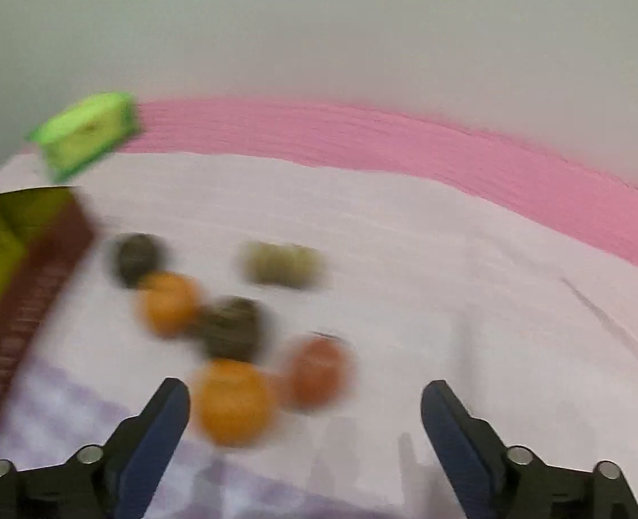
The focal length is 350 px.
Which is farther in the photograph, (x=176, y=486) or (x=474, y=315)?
(x=474, y=315)

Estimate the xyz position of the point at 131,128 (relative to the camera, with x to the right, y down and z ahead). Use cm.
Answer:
(-24.0, -17.6, 38.9)

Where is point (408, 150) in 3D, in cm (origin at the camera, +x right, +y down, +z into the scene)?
(9.0, -11.0, 33.2)

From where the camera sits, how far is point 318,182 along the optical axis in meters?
0.294

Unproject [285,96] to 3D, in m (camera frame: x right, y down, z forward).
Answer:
(-0.041, -0.215, 0.426)

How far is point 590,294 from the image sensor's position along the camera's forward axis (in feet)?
0.657

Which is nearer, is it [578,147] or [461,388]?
[461,388]

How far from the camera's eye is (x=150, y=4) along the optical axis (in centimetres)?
35.5

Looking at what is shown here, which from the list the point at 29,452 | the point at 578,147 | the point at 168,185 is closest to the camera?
the point at 29,452

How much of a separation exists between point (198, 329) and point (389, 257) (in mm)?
131

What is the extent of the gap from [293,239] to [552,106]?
0.342 metres

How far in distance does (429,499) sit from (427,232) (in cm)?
17.8

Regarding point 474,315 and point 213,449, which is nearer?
point 213,449

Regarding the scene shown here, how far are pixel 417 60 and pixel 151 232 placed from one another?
13.06 inches

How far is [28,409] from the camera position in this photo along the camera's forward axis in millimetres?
152

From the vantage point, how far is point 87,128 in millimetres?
331

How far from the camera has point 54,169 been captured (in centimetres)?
31.9

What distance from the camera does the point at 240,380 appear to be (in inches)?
5.64

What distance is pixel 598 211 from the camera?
0.280m

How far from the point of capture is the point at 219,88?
0.440 metres

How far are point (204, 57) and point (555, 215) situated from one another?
1.521 feet

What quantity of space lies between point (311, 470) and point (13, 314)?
0.209 meters

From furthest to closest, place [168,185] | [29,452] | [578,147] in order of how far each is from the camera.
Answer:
[578,147]
[168,185]
[29,452]
